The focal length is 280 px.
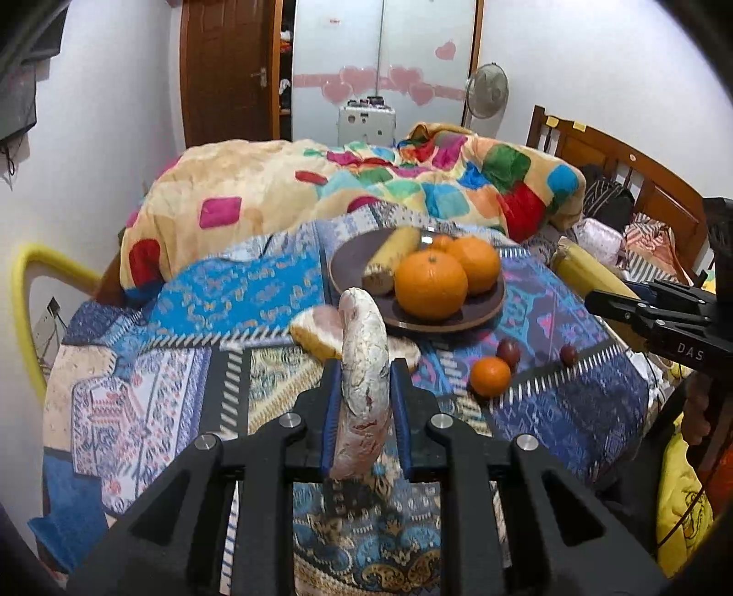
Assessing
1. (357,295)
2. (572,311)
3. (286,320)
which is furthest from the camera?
(572,311)

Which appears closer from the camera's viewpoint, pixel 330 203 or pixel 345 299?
pixel 345 299

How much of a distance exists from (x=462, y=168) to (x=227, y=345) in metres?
0.854

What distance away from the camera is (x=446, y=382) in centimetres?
21.6

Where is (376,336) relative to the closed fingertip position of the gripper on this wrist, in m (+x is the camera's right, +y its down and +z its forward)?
(0.004, -0.017, -0.006)

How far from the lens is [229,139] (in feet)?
6.727

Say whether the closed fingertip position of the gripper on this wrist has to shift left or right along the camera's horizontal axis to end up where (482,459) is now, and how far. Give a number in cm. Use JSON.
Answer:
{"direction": "right", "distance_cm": 3.0}

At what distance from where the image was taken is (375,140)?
157.6 cm

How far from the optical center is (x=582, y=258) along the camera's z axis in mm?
171

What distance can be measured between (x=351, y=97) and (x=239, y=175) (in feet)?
5.098

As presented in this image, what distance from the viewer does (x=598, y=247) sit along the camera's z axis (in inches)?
29.19

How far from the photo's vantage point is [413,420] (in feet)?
0.260

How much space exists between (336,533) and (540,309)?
30.6 centimetres

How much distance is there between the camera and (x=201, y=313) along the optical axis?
263 mm

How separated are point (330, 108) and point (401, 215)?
1.709 m

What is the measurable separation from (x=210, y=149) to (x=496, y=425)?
881mm

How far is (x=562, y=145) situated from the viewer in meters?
1.143

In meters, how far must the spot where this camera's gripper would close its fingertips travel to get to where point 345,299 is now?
0.038

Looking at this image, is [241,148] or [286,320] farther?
[241,148]

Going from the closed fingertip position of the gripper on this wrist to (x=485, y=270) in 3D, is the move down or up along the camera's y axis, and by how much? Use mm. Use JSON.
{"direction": "up", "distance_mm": 60}

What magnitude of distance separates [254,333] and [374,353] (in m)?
0.170

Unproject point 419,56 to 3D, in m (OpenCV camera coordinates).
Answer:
(0.386, -1.783, 1.508)

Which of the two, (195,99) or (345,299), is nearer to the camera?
(345,299)

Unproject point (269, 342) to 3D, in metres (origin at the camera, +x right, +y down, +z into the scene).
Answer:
(-0.088, 0.042, 0.240)

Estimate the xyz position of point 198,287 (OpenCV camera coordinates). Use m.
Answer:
(-0.200, -0.009, 0.291)

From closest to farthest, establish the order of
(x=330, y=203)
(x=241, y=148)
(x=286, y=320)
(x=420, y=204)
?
1. (x=286, y=320)
2. (x=330, y=203)
3. (x=420, y=204)
4. (x=241, y=148)

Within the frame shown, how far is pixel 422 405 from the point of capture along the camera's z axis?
8.6 cm
